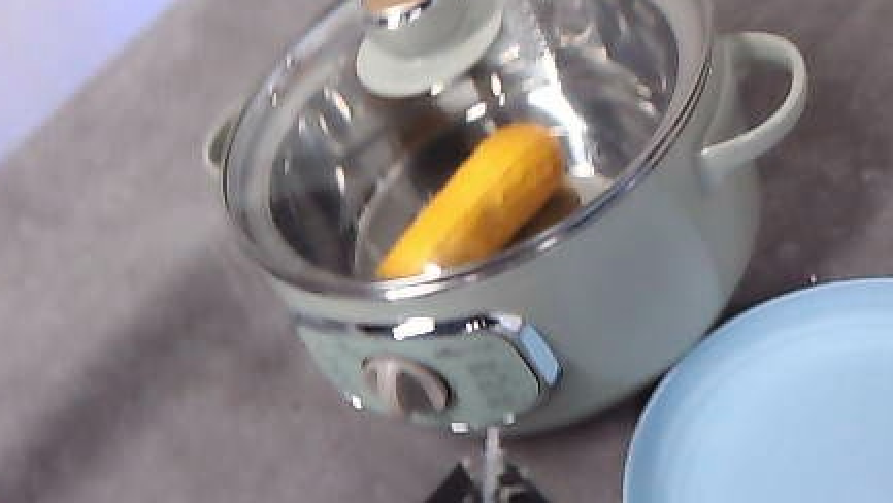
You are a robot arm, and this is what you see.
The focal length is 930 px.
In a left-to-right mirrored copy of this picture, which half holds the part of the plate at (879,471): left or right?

left

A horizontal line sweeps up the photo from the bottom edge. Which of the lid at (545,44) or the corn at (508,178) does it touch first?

the corn

